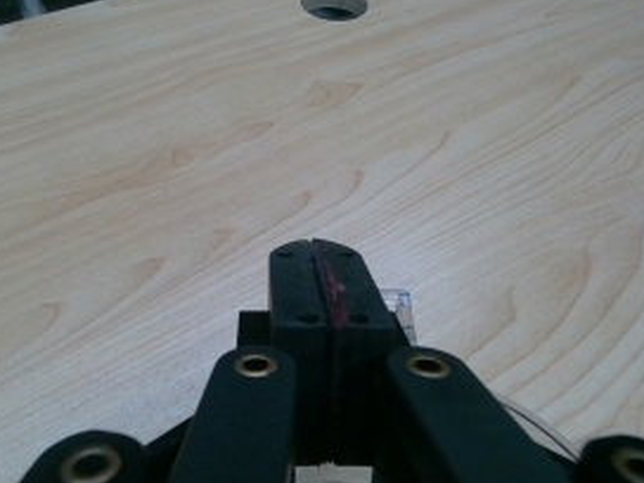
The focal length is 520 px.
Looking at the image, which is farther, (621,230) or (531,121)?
(531,121)

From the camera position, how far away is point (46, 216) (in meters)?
0.243

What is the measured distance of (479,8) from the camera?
400mm

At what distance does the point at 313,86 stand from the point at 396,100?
52 mm

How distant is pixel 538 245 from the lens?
267mm

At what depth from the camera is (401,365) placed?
74 mm

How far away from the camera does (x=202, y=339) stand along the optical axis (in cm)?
21.4

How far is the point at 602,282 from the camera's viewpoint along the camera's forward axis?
258 millimetres

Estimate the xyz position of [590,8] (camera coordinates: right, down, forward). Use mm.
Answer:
(200, -175, 415)

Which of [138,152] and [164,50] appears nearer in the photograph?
[138,152]

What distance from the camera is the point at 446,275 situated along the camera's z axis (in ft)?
0.818

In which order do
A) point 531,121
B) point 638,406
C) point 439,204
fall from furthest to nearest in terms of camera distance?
point 531,121
point 439,204
point 638,406

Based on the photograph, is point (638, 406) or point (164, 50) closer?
point (638, 406)

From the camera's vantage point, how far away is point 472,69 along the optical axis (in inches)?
13.88

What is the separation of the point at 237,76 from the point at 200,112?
41mm

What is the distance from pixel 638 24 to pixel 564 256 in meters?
0.243

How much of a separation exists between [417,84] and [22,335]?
269 mm

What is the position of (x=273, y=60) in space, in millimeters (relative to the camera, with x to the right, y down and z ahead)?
(-33, -118, 338)

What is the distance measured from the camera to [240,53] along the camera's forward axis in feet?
1.114

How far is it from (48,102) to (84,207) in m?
0.089

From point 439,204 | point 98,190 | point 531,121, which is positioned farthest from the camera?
point 531,121

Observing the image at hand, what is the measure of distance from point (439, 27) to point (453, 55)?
33mm

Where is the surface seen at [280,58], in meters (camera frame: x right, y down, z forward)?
(-0.028, -0.121, 0.340)
